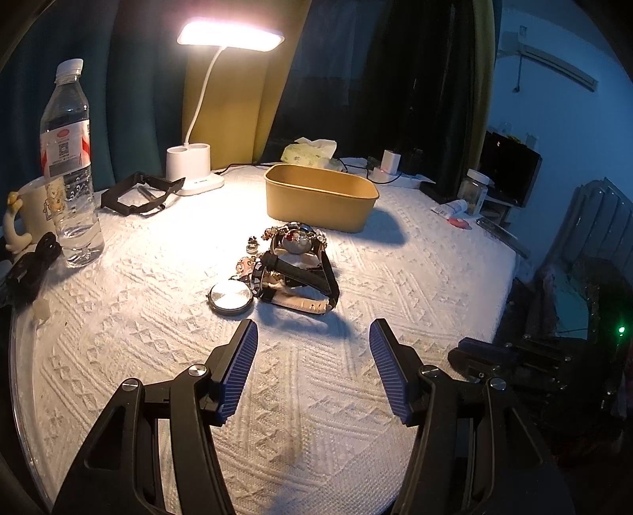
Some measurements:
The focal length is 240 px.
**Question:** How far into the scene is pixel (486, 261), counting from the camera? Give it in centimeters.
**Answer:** Approximately 34.5cm.

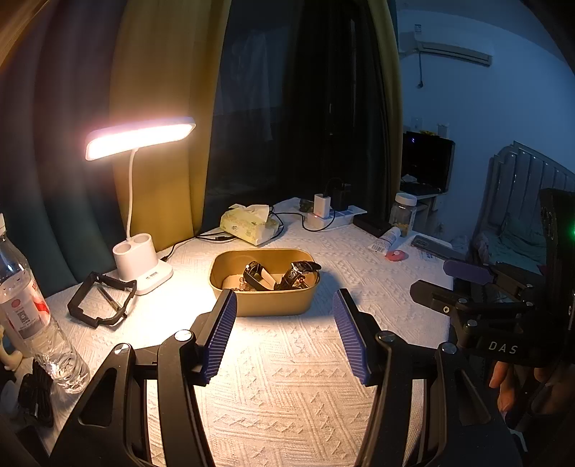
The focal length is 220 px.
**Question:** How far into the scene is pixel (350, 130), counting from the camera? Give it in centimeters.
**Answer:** Approximately 103.2cm.

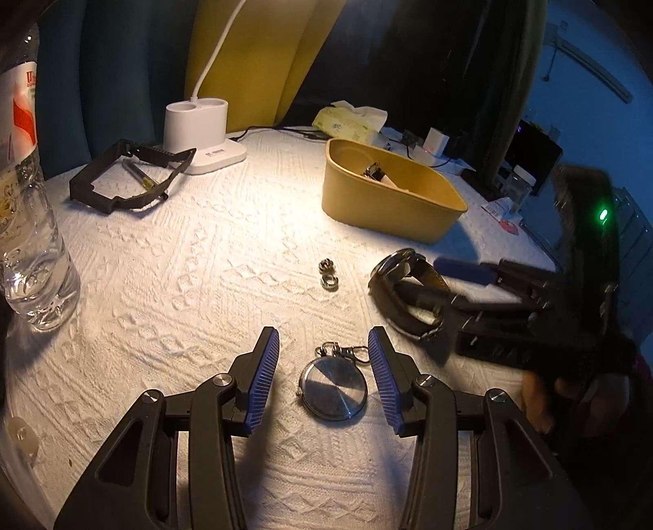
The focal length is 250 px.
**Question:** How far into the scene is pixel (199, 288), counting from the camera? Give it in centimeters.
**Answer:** Approximately 15.2cm.

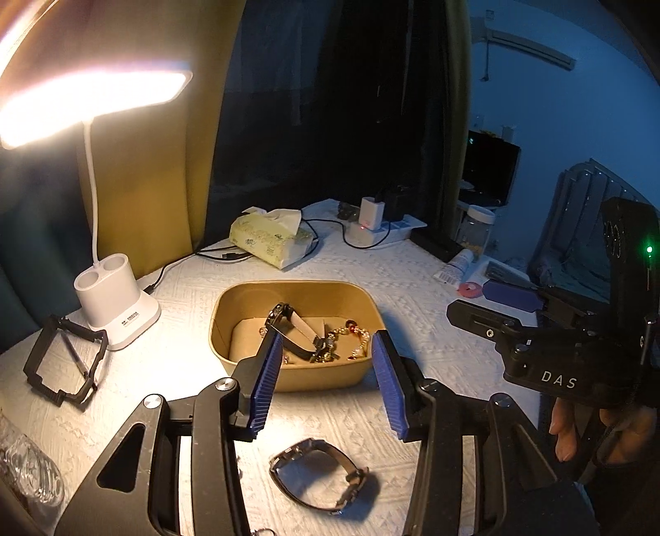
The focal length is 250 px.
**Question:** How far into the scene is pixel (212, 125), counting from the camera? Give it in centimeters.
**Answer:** Approximately 30.8cm.

